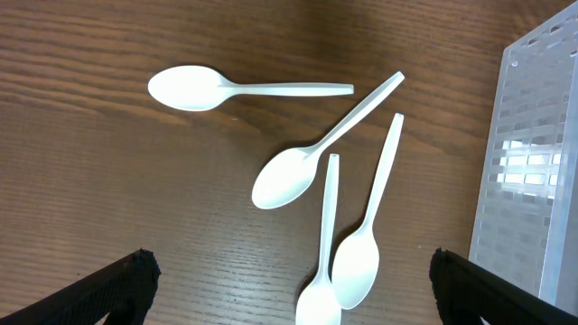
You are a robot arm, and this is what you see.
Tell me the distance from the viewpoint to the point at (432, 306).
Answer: 10.1 in
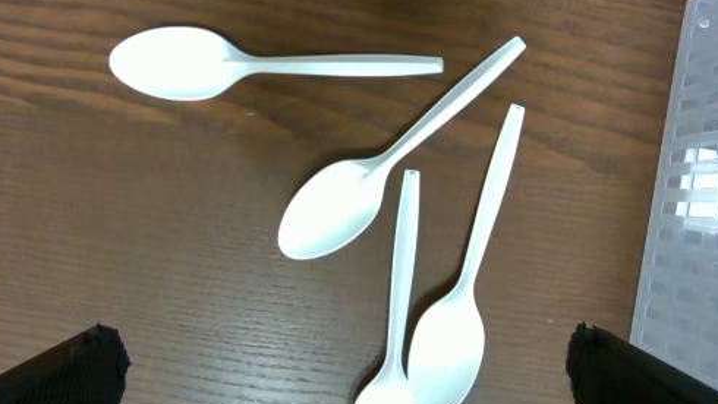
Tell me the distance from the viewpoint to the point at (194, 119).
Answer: 9.7 in
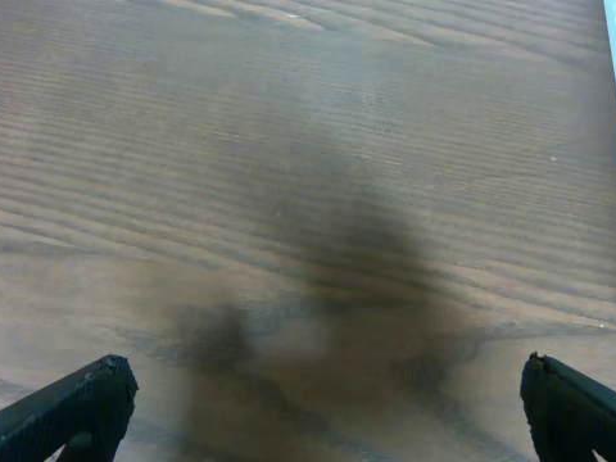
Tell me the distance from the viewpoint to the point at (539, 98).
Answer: 10.2 in
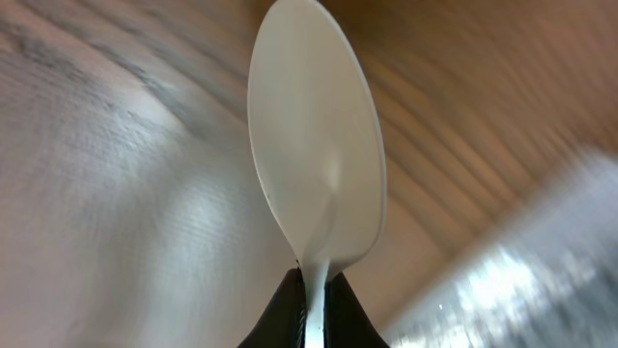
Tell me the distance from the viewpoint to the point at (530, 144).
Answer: 6.9 in
